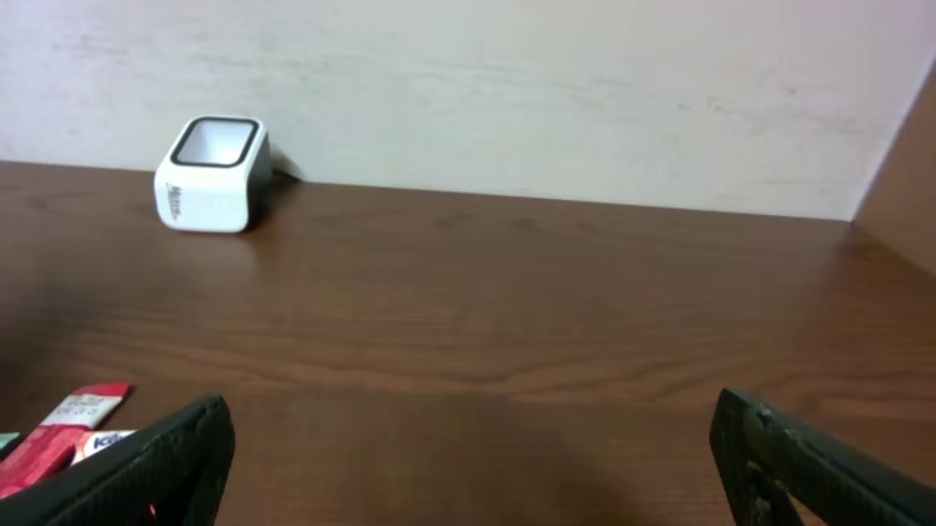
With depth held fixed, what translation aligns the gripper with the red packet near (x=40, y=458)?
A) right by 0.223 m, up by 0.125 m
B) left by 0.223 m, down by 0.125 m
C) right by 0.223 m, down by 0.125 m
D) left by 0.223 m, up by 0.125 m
B

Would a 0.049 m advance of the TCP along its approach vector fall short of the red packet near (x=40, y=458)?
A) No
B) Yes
B

